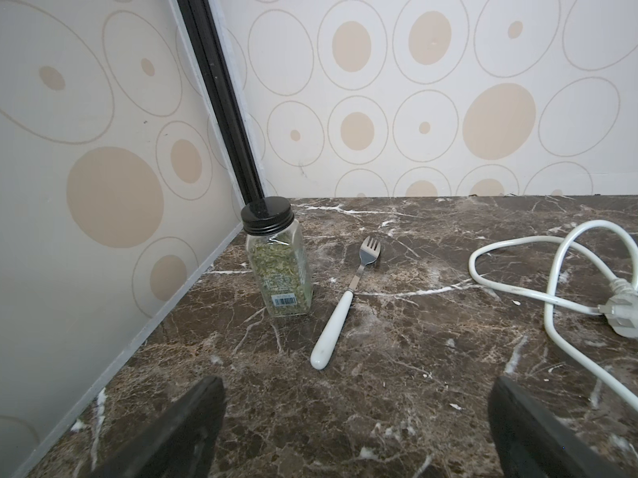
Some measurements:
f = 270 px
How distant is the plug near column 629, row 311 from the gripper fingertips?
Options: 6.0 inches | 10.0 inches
10.0 inches
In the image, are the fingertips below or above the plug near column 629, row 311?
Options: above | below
below
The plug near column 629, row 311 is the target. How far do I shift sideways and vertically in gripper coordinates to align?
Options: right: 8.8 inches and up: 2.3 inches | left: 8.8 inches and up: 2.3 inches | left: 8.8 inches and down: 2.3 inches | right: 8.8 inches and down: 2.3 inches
right: 8.8 inches and down: 2.3 inches
